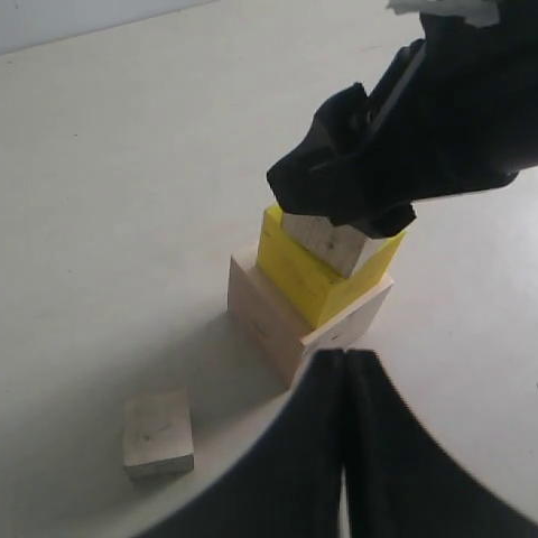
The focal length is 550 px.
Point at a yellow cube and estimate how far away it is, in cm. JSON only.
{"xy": [313, 286], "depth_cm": 31.5}
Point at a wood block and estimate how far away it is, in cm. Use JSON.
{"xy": [158, 447], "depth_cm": 32.8}
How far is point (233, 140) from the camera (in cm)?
52.4
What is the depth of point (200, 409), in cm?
38.2
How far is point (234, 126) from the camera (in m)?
0.535
